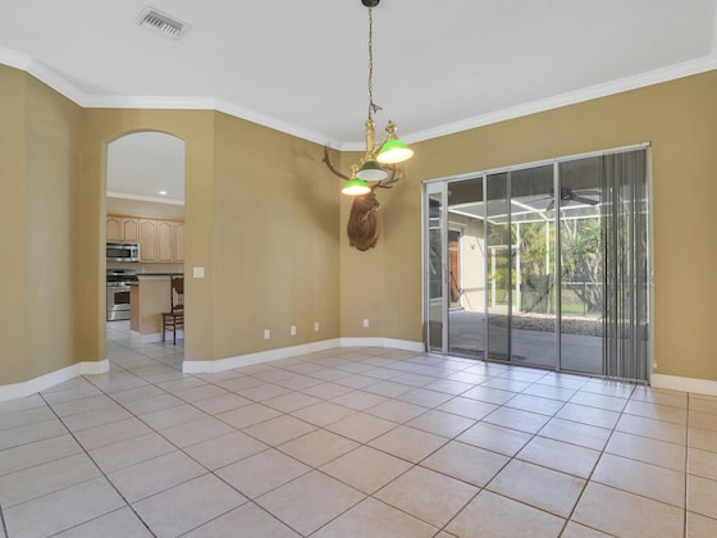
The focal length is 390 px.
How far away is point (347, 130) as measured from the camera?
18.8ft

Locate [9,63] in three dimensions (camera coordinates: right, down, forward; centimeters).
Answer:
(-332, -196, 388)

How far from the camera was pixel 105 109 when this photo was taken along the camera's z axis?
4.82 metres

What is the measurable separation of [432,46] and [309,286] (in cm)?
361

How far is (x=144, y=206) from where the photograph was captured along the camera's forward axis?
1011 cm

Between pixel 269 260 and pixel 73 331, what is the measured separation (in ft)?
7.77

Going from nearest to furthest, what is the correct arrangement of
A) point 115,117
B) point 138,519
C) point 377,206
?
point 138,519 < point 115,117 < point 377,206

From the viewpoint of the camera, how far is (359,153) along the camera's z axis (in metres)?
6.28

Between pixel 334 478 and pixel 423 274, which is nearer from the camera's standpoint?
pixel 334 478

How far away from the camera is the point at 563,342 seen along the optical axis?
4.65 metres

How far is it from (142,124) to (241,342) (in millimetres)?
2932

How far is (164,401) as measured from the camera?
3.79 meters

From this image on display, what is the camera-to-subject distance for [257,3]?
306cm

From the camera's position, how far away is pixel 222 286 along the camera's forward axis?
16.2 feet

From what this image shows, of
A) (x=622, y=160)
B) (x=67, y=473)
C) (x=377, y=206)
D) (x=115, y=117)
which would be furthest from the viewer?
(x=377, y=206)

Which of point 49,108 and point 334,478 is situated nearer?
point 334,478

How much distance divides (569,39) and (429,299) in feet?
11.7

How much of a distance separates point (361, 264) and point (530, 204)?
270 cm

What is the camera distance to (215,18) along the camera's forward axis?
10.8 ft

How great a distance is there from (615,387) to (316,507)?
3.45 m

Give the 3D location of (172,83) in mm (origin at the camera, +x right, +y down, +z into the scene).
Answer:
(-2075, -2073, 4452)

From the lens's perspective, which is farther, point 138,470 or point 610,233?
point 610,233

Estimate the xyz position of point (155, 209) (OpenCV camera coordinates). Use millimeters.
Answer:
(-5229, -1541, 10305)
